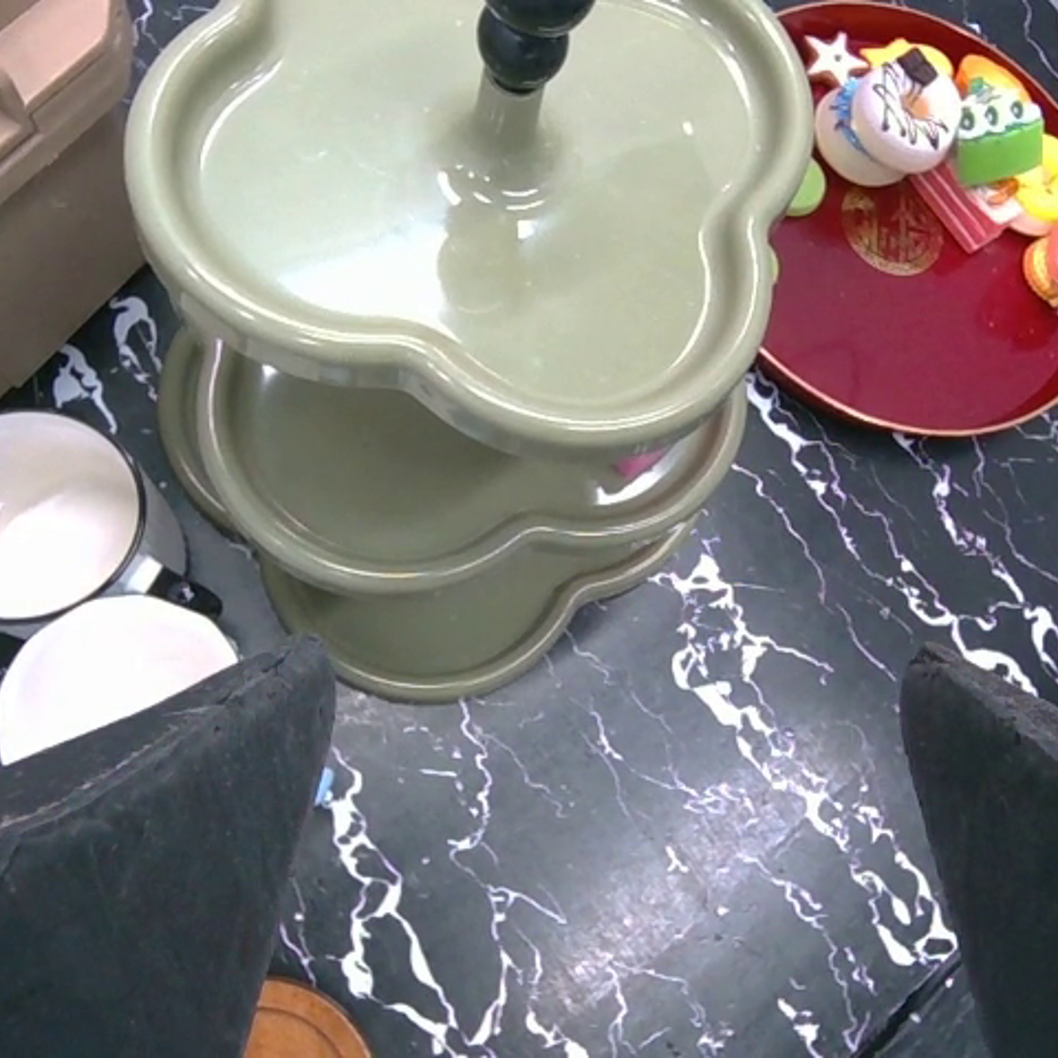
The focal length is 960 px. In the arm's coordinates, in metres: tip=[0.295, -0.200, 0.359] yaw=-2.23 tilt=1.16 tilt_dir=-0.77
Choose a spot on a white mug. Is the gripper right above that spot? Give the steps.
White mug: pixel (128, 649)
Where the gripper would land: (448, 754)
Error right in the picture: about -0.127 m
Error up in the picture: about 0.031 m
Picture right, in the arm's axes = (cos(yaw), sin(yaw)) = (cos(-2.23), sin(-2.23)) = (-0.612, -0.790)
Picture up, in the arm's axes = (-sin(yaw), cos(yaw)) = (0.790, -0.612)
Move = error right * picture right + error up * picture up = -0.127 * (-0.612, -0.790) + 0.031 * (0.790, -0.612) = (0.102, 0.081) m
New position = tip + move = (0.295, -0.200) + (0.102, 0.081) = (0.397, -0.119) m
Distance to move = sqrt(0.102^2 + 0.081^2) = 0.130 m
Lined up (within 0.02 m)? 0.130 >= 0.02, so no
